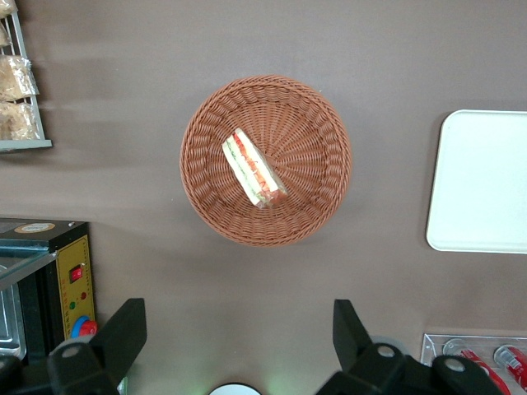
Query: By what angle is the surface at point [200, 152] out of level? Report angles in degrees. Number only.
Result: 56
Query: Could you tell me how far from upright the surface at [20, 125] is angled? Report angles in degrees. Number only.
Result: 73
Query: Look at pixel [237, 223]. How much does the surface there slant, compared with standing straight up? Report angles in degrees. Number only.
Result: 42
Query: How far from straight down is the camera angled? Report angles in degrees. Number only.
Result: 12
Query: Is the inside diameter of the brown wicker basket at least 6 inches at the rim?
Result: Yes.
